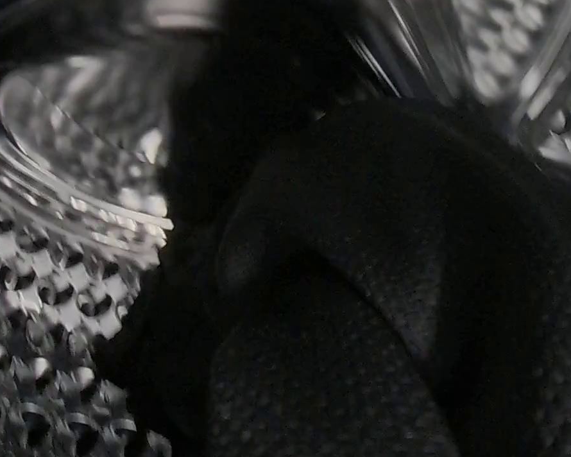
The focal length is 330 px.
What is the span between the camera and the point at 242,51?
168 millimetres

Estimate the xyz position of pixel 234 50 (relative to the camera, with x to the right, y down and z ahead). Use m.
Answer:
(-0.032, -0.094, 0.167)

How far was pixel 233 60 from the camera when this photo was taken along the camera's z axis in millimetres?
172

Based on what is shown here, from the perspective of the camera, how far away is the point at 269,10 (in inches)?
5.93

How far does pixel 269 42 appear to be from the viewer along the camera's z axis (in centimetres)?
16.4

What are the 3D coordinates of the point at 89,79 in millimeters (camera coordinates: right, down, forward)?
(-116, -78, 172)

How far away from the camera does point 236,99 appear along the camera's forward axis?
0.190 metres

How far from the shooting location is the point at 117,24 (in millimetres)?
152

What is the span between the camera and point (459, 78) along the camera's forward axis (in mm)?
185

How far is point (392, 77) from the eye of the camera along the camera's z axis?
0.577ft

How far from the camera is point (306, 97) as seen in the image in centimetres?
19.0
